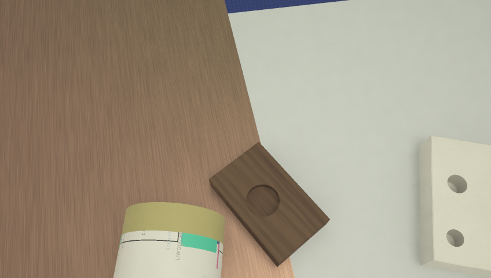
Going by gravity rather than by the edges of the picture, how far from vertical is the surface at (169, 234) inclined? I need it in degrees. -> 84
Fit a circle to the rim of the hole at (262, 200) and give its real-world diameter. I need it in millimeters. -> 21
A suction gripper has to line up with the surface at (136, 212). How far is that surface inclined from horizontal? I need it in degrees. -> 37
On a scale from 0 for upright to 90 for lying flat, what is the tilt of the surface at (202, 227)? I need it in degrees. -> 51
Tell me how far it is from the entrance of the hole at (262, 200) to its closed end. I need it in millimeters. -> 5
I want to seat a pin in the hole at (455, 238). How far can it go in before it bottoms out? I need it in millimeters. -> 12
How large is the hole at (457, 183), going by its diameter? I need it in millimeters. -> 13
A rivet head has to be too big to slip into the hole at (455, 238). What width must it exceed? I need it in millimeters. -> 11
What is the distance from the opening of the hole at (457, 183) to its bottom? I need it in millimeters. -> 13
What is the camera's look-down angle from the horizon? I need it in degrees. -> 64
